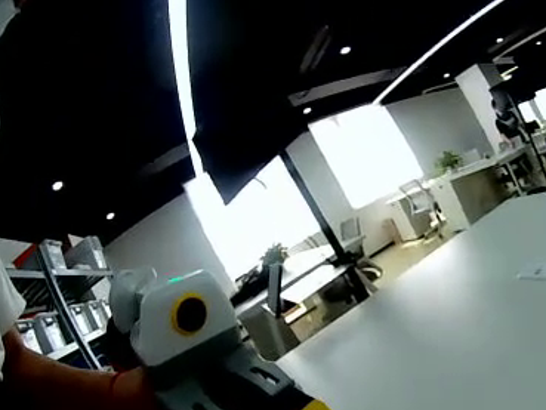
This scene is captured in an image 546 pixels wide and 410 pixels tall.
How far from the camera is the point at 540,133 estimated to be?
3010 mm

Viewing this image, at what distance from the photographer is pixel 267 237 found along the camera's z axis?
4.45 m

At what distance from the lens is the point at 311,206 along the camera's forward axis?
112.1cm

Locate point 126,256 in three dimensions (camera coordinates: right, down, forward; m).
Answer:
(-2.232, 0.627, 4.336)

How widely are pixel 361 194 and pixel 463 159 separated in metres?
1.71

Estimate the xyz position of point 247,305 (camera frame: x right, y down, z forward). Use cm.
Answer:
(-20.5, 73.7, 227.2)

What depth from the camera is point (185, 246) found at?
172.60 inches

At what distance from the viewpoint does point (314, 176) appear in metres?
4.81

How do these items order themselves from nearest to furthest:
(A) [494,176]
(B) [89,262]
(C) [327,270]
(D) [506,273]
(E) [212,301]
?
(E) [212,301], (D) [506,273], (C) [327,270], (B) [89,262], (A) [494,176]

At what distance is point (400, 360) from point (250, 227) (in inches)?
159.92

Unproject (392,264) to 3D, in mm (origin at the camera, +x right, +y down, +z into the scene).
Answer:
(1598, 774, 3926)

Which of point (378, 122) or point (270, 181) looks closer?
point (270, 181)

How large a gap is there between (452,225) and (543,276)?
3.77m

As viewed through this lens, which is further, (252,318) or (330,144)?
(330,144)

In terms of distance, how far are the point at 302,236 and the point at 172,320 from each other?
4.32 m

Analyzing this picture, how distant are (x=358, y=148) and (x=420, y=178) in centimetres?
118.1

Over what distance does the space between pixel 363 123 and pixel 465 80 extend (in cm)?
219.5

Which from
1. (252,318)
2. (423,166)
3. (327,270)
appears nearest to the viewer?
(327,270)

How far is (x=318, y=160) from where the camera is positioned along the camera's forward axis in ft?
15.98

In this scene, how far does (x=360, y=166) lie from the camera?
192.60 inches

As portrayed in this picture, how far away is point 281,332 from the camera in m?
2.15

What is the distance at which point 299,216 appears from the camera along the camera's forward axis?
4.48 meters
